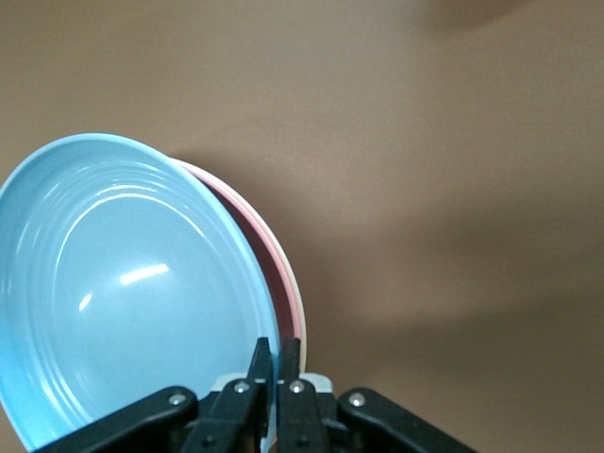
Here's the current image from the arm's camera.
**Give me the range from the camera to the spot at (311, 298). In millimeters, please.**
Around 213 mm.

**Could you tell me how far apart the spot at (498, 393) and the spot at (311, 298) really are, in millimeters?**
Around 111 mm.

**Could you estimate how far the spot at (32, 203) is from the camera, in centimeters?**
Around 19.8 cm.

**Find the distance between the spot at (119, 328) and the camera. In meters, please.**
Around 0.215 m.

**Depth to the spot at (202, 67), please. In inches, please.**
Around 8.7 in.

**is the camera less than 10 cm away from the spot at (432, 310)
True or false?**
False.

